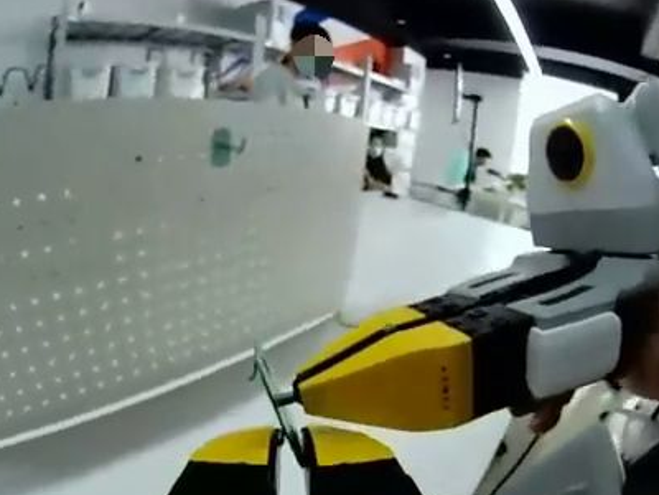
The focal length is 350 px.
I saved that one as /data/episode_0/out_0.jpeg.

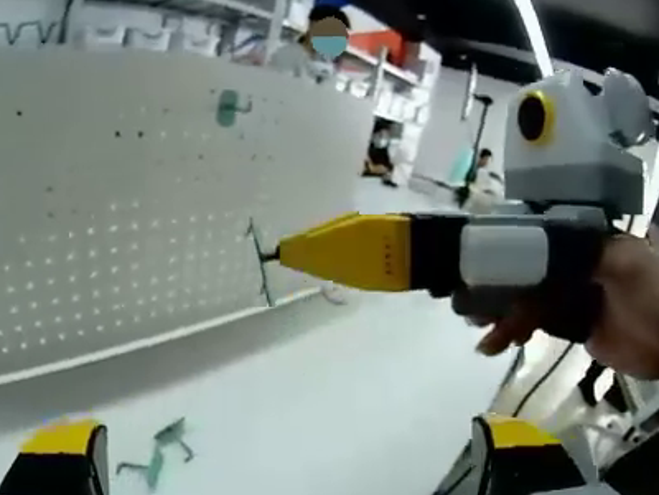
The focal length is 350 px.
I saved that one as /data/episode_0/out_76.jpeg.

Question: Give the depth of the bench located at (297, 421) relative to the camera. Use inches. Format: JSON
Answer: {"value_in": 14.6}

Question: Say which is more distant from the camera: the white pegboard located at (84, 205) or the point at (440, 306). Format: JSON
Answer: {"value": "point at (440, 306)"}

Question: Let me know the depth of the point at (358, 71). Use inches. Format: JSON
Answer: {"value_in": 141.7}

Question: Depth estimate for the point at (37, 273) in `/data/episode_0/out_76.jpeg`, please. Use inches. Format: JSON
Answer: {"value_in": 10.4}

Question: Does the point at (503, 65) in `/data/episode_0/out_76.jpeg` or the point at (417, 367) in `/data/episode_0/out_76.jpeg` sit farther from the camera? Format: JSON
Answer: {"value": "point at (503, 65) in `/data/episode_0/out_76.jpeg`"}

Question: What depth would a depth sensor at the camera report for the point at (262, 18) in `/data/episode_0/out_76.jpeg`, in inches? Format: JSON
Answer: {"value_in": 91.3}

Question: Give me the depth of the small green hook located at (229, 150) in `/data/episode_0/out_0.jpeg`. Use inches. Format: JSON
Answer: {"value_in": 15.3}

